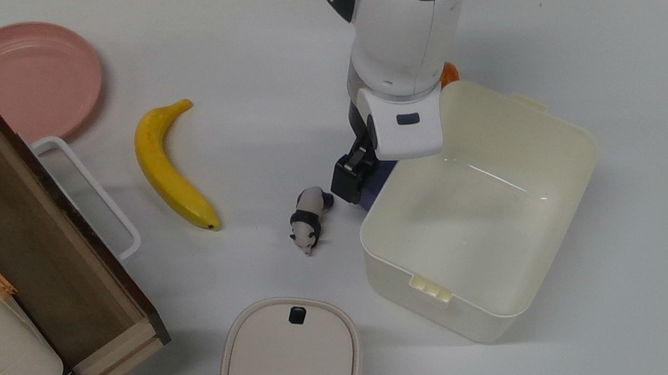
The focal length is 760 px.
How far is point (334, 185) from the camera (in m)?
0.824
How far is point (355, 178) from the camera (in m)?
0.791
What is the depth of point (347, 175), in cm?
79.5
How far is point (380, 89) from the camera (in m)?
0.691
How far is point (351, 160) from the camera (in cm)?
79.5
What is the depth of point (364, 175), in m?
0.833
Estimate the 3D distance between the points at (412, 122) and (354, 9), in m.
0.113
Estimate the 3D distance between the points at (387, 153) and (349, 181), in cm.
11.0
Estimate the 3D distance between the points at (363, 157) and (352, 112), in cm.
5.6
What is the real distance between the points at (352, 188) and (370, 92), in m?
0.138
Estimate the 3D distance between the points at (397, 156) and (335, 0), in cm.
14.8
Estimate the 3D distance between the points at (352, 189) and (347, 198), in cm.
1.9
